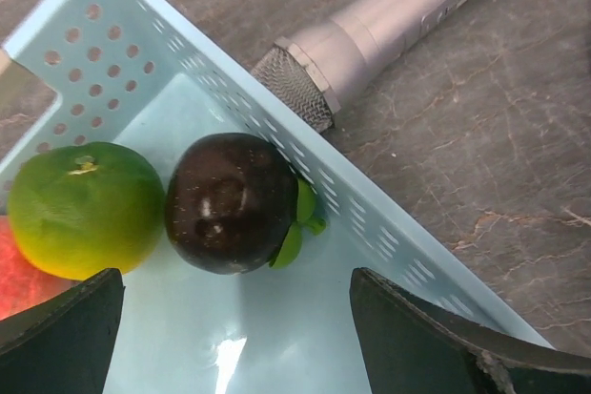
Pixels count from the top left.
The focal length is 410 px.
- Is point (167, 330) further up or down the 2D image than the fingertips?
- In the 2D image, point (167, 330) appears further down.
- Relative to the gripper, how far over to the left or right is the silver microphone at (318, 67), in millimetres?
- It comes to 35 millimeters to the right.
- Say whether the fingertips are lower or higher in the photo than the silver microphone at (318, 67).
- In the photo, the fingertips appear lower than the silver microphone at (318, 67).
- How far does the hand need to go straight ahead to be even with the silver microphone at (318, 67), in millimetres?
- Approximately 85 millimeters.
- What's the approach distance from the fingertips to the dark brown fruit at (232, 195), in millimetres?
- I'd say 33 millimeters.
